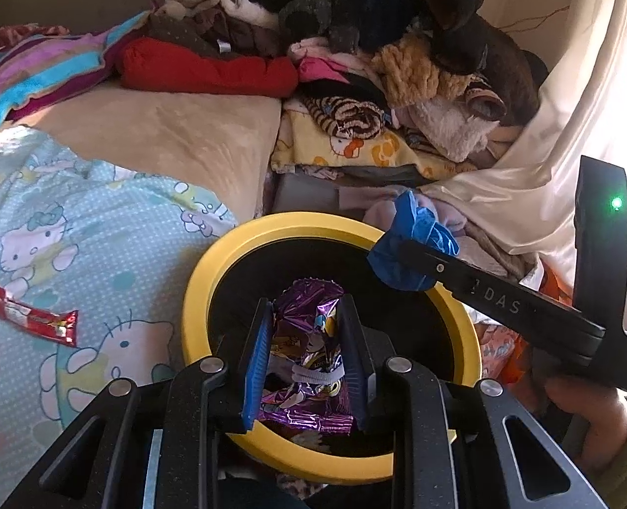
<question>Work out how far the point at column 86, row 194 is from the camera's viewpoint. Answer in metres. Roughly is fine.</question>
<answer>It's roughly 0.26 m from the lens.</answer>
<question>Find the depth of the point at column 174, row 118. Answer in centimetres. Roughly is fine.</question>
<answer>It's about 52 cm away.</answer>
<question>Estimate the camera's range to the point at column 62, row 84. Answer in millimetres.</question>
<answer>The camera is 439 mm from the point at column 62, row 84.</answer>
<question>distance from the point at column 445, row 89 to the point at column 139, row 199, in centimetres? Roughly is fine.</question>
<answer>Looks like 78 cm.</answer>
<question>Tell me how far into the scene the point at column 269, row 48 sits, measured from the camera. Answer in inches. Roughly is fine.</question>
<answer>I'd say 30 in.</answer>
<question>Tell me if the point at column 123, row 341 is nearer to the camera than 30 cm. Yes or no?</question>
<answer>Yes.</answer>
